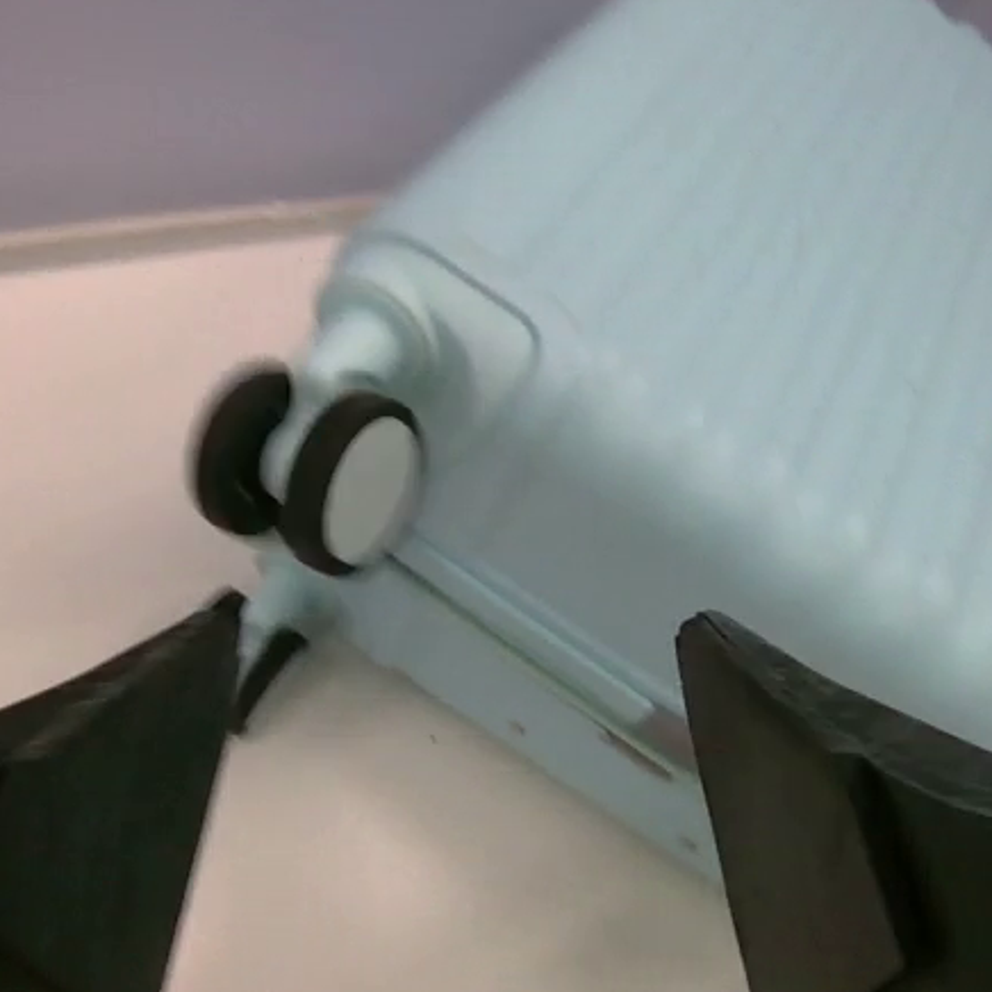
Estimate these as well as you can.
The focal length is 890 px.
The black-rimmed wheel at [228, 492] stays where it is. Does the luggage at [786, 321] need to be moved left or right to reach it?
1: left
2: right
1
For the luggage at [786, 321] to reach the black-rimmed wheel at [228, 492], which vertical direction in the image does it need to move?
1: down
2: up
1
